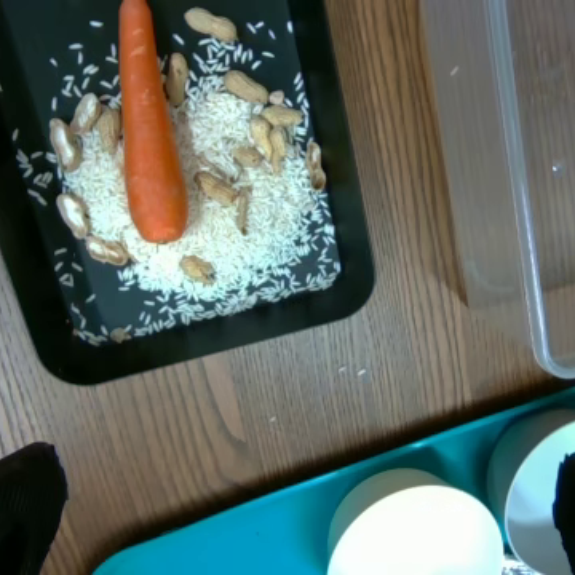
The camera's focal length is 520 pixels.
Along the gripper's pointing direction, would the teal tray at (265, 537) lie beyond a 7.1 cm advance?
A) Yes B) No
A
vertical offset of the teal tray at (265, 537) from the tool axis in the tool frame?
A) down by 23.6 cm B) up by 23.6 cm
A
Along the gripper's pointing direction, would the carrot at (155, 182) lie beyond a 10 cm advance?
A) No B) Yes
B
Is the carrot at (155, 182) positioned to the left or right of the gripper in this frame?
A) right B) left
B
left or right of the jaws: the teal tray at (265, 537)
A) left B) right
A
